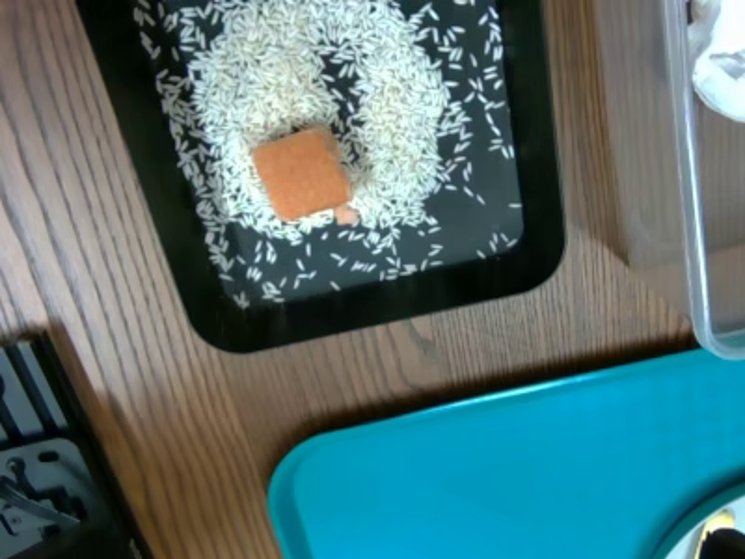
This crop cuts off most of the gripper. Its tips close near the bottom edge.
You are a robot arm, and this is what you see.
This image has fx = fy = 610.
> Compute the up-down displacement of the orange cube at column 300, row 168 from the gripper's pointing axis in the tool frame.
1.9 cm up
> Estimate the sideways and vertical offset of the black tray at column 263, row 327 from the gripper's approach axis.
7.9 cm left, 6.6 cm down
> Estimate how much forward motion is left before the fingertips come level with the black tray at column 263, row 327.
22.3 cm
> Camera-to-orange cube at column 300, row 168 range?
28.1 cm
